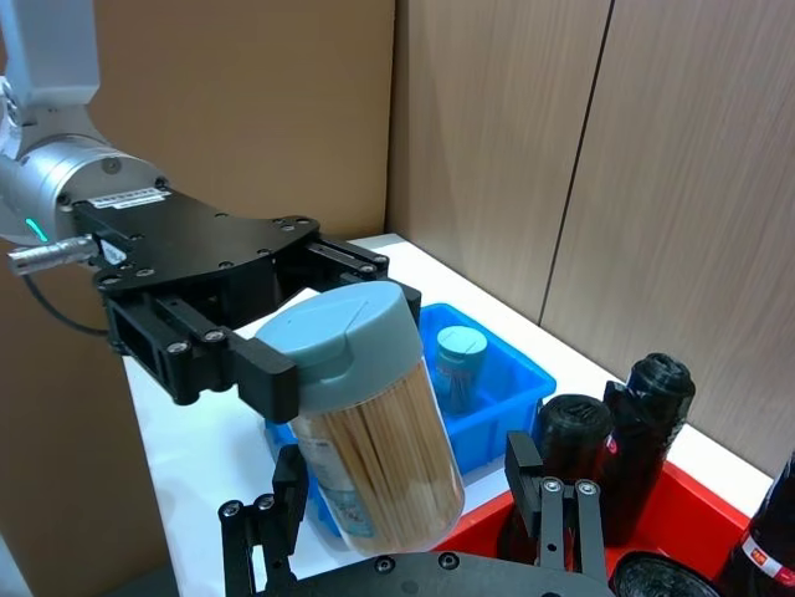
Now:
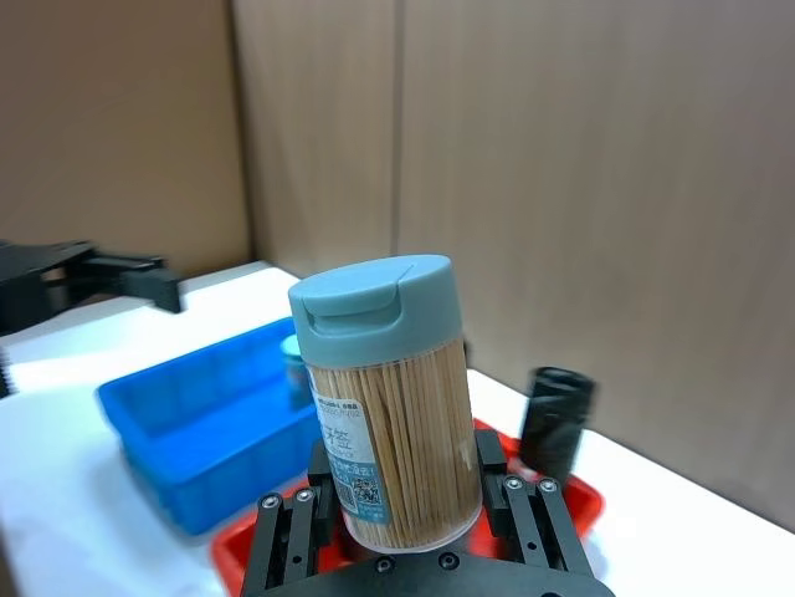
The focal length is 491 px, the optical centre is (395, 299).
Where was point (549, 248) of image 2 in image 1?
[785, 265]
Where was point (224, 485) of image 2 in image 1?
hidden
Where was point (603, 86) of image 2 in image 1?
out of view
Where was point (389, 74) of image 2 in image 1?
[591, 35]
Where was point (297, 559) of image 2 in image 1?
on the gripper
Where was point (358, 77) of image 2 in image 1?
[547, 39]
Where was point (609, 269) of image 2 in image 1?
out of view
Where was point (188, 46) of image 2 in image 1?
out of view
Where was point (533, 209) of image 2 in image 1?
[770, 215]
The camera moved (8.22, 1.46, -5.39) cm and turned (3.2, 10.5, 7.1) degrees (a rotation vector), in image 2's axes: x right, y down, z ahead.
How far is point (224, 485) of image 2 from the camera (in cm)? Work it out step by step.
In image 1: hidden, so can't triangulate
Estimated depth ≈ 40.5 cm
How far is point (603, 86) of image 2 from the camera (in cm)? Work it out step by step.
In image 1: out of view, so can't triangulate
Estimated depth ≈ 43.7 cm
